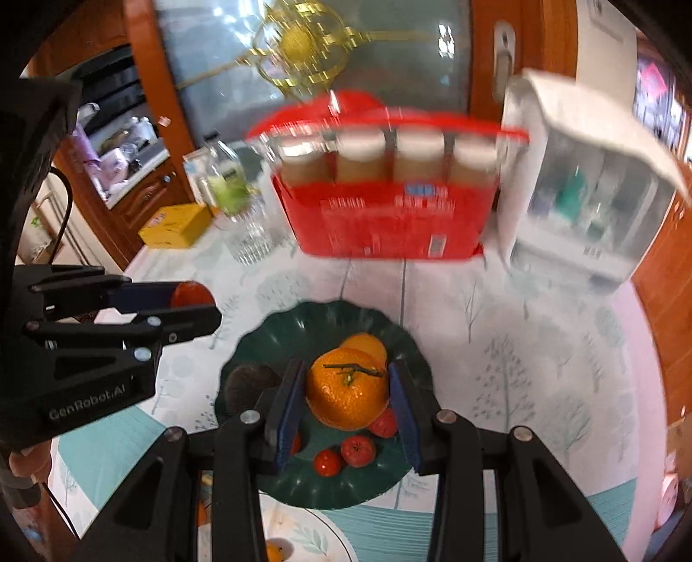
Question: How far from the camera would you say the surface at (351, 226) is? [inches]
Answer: Close to 13.5 in.

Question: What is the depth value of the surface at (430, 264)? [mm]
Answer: Approximately 387 mm.

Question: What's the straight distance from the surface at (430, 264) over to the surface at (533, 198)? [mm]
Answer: Roughly 187 mm in a straight line.

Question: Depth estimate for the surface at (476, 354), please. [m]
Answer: Maybe 0.293 m.

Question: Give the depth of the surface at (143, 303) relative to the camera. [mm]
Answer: Close to 125 mm.

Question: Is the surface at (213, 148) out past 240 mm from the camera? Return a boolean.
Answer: True

